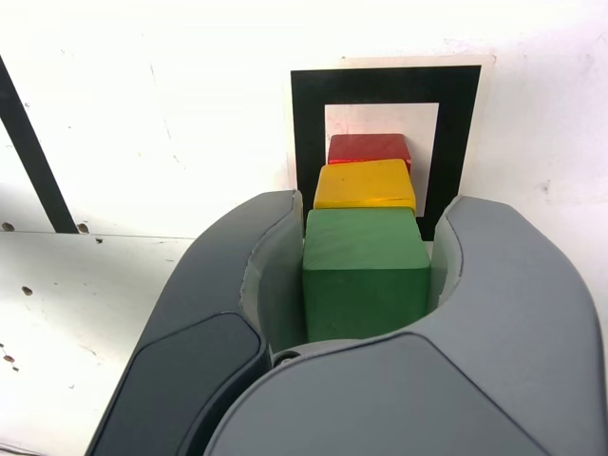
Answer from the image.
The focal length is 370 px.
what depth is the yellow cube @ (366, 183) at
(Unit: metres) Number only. 0.154
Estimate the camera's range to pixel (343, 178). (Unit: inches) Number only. 6.4
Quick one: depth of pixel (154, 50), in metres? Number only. 0.202
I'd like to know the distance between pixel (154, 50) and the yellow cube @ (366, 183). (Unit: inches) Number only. 5.6
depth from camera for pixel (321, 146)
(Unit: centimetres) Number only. 21.8
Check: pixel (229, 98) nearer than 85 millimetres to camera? No
